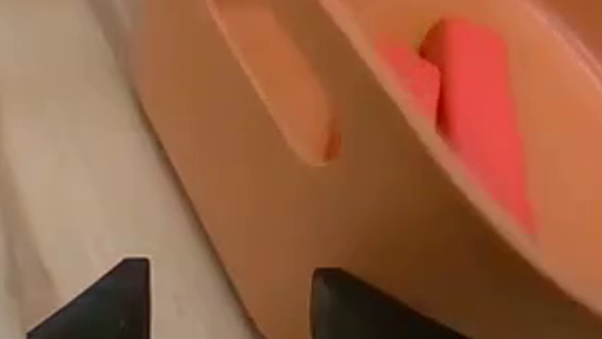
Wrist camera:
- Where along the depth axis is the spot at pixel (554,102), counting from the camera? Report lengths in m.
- approximately 0.240 m
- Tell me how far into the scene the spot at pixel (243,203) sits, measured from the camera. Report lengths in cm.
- approximately 13.5 cm
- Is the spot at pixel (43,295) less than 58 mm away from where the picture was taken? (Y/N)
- N
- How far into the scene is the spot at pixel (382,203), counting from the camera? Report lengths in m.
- approximately 0.100 m
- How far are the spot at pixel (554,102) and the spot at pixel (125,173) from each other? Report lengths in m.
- approximately 0.148 m
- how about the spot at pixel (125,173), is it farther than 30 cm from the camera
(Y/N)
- N
